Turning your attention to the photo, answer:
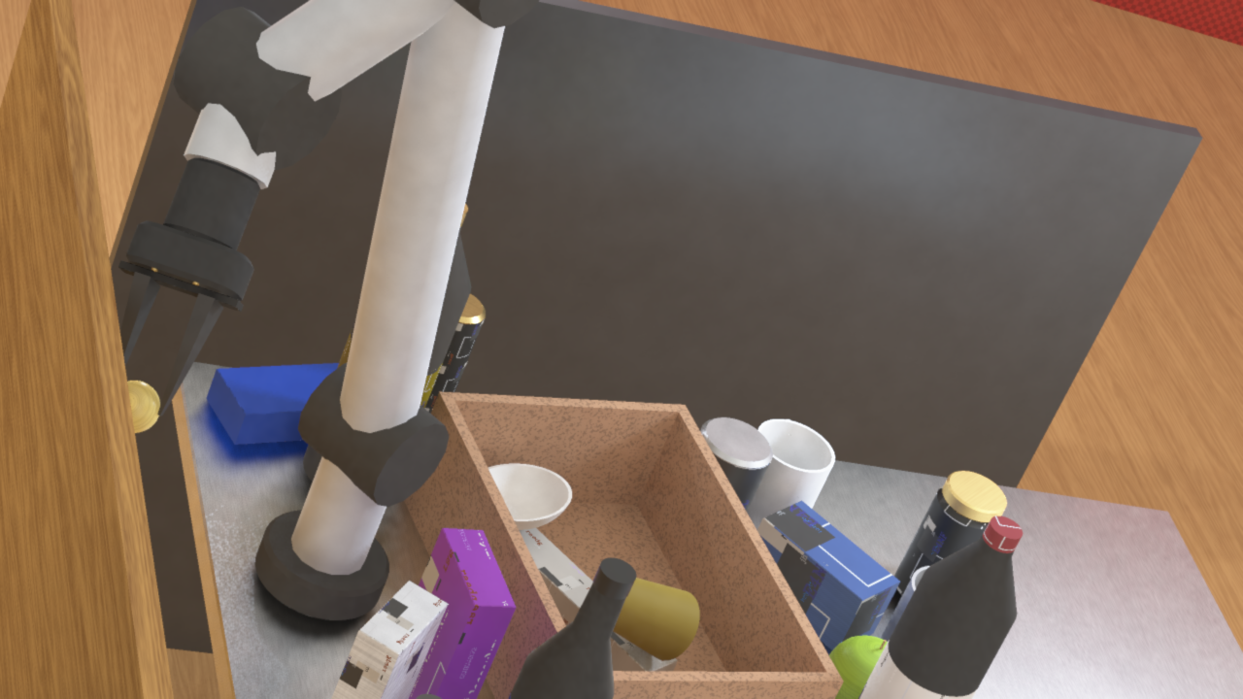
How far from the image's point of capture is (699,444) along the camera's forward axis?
298.3 cm

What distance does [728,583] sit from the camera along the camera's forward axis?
9.571 ft

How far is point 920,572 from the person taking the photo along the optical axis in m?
2.976

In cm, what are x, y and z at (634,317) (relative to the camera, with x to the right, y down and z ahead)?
(1.4, -3.5, 347.5)

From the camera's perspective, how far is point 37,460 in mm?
2438

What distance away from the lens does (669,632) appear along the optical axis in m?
2.785

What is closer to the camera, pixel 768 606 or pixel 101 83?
pixel 768 606

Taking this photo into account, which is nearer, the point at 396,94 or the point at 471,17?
the point at 471,17

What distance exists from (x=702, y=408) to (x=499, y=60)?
21.35 inches

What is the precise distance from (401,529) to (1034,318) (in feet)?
3.200

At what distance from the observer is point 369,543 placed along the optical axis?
277.5 centimetres

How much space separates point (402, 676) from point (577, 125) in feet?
2.963

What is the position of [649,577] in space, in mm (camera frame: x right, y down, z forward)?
(26, 214, 2988)

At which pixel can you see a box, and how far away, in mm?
[465,615], 2584 mm

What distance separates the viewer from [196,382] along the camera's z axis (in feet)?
9.813

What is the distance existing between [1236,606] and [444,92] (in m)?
2.361

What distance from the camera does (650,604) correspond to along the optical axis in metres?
2.772

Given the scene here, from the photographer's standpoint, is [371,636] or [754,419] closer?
[371,636]
